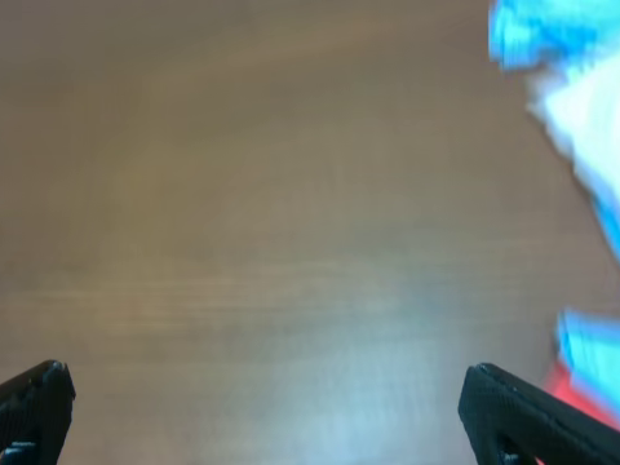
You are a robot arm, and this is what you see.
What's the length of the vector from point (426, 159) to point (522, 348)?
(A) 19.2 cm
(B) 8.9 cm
(A)
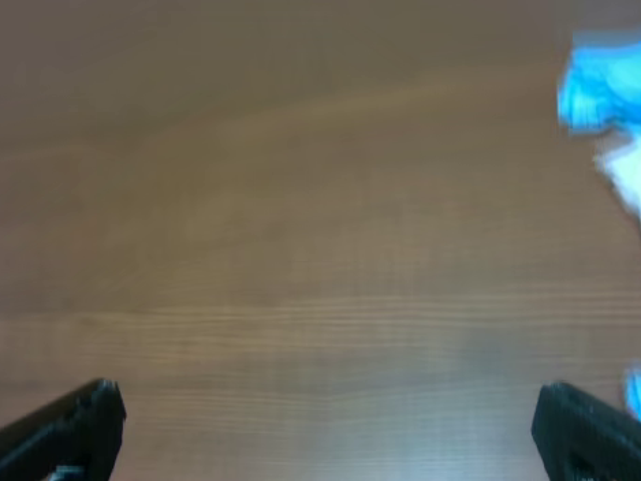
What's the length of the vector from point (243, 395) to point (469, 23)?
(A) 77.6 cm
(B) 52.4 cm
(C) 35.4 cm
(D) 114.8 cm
(B)
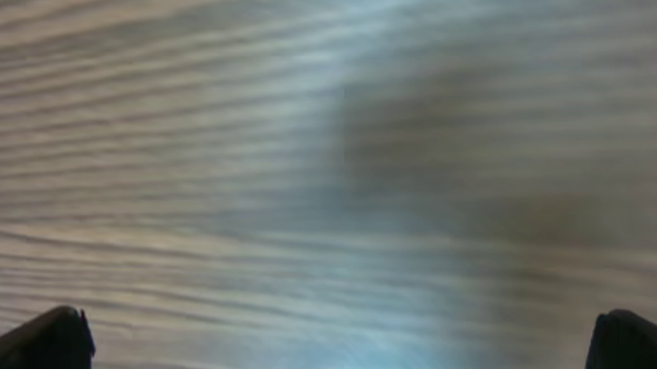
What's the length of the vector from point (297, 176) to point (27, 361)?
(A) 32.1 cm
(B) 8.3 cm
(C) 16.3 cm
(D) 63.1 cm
(C)
